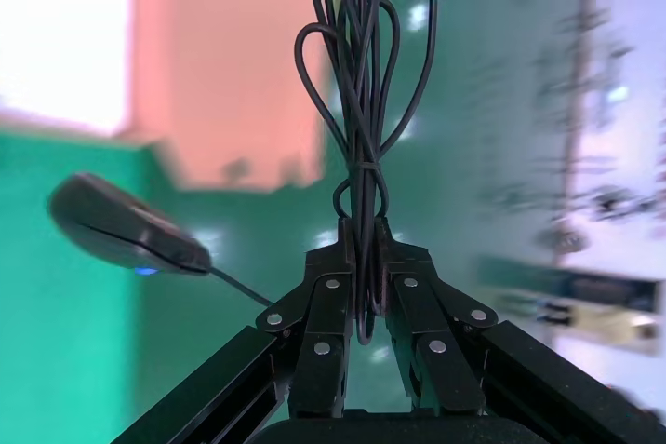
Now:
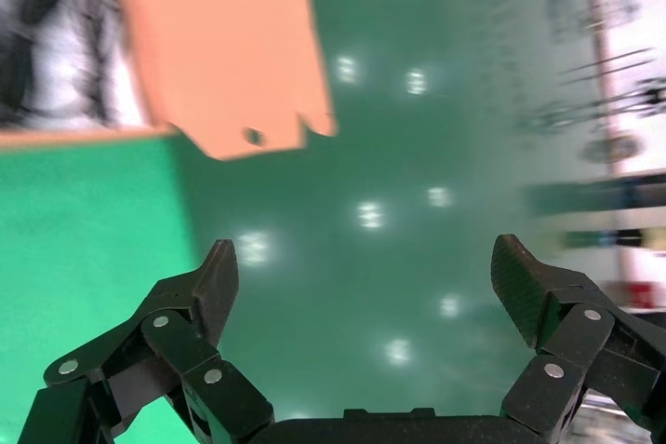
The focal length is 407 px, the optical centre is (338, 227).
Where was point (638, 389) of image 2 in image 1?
on the gripper
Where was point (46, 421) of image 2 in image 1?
on the gripper
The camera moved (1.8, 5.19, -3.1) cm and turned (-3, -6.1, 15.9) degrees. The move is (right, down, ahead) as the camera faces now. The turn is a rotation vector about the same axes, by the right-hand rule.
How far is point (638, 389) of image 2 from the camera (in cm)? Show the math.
Same point in image 1: it moves with the camera, so can't triangulate
Estimated depth ≈ 9.3 cm
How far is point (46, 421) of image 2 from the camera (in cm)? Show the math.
Same point in image 1: it moves with the camera, so can't triangulate
Estimated depth ≈ 7.4 cm
